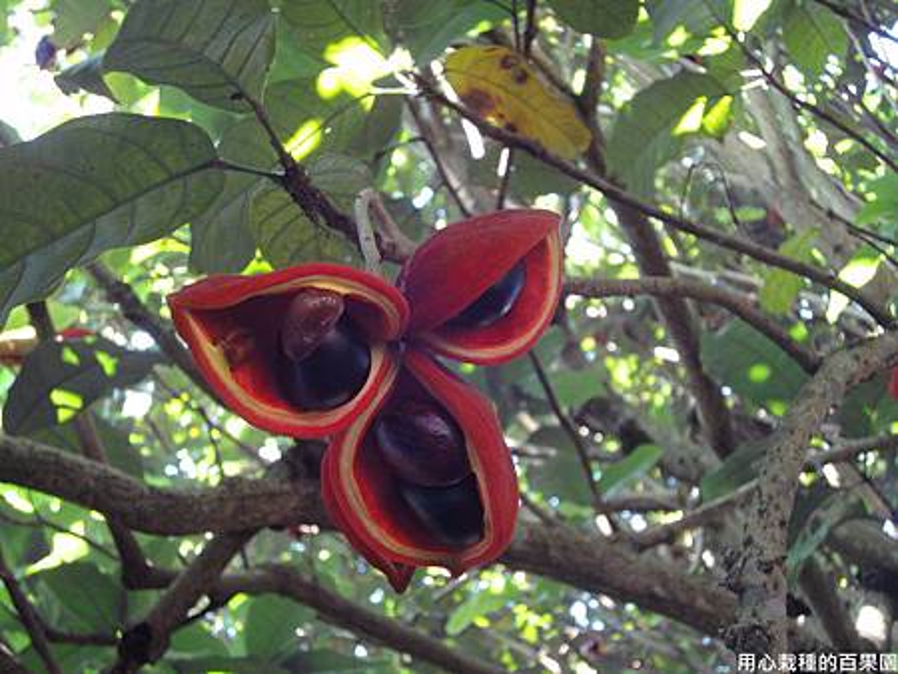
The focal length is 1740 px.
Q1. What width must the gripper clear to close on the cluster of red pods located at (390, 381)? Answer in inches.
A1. 4.4 in.

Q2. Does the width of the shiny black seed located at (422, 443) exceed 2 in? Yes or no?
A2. No.

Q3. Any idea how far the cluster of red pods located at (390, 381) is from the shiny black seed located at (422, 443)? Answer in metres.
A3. 0.022 m.

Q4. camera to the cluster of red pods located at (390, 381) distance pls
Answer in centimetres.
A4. 55.5 cm.

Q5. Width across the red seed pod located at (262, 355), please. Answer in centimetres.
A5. 5.1 cm.

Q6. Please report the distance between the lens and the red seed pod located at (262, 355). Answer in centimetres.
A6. 55.1 cm.

